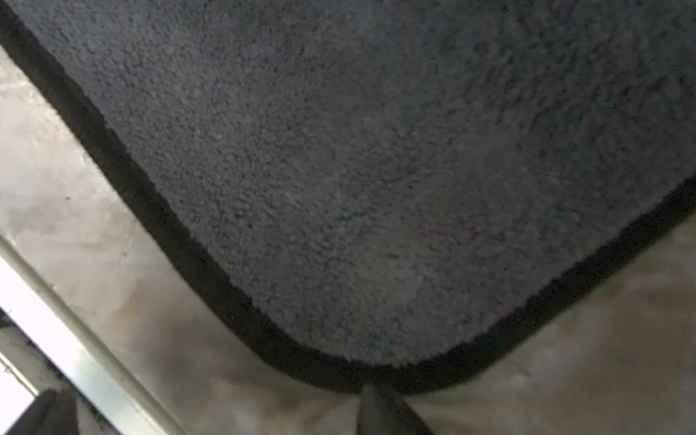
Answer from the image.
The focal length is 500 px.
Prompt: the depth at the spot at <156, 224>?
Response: roughly 110 millimetres

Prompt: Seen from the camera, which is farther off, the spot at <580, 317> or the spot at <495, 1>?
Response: the spot at <580, 317>

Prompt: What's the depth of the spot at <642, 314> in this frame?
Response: roughly 135 millimetres

